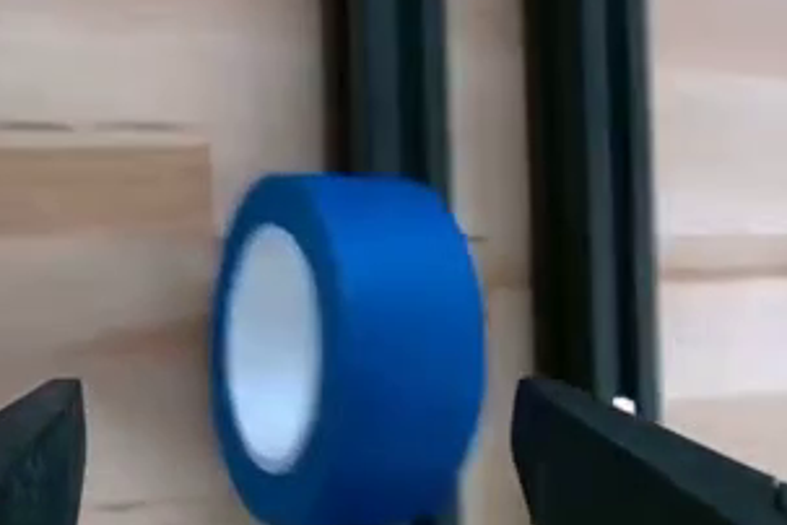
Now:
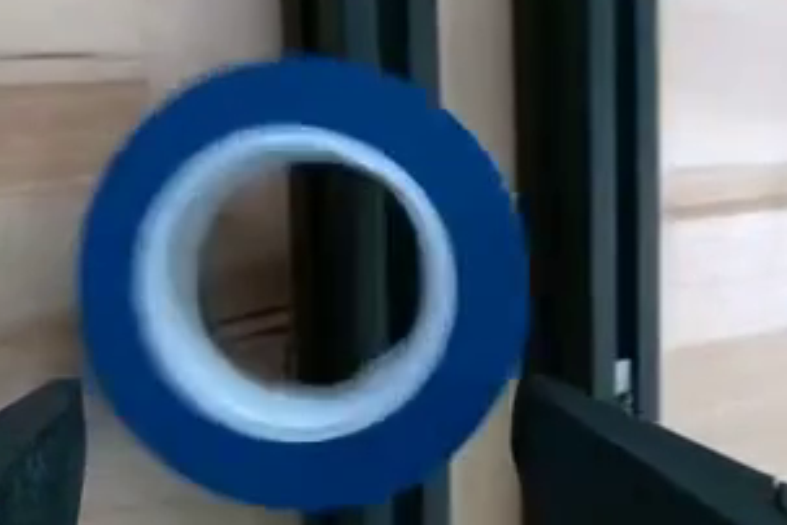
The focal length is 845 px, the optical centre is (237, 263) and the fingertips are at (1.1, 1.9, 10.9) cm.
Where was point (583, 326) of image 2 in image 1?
[585, 365]
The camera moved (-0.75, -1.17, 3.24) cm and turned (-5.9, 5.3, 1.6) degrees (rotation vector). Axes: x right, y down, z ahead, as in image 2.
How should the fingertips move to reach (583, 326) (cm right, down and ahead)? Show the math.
In image 1: (585, 365)
Lens distortion: small
Corrected for the turn = (585, 365) rotated by (5.9, -5.3, -1.6) degrees = (496, 267)
Shift in x = 496 − 583 = -87 px
Pixels from centre = 496 − 237 = 259 px
Depth = (focal length × move right − pixels from centre × move ahead) / shift = (845 × (-0.75) − 259 × 3.24) / (-87) = (-633.75 − 839.16) / (-87) = -1472.91 / (-87) = 16.9 cm
Right of the camera = (x − centre x) × depth / focal length = (583 − 237) × 16.9 / 845 = 6.9 cm
Down from the camera = (y − centre y) × depth / focal length = (326 − 263) × 16.9 / 845 = 1.3 cm
Offset = (right, down, depth) − fingertips = (6.9, 1.3, 16.9) − (1.1, 1.9, 10.9) = (5.8, -0.6, 6.0) cm
Between the fingers? no
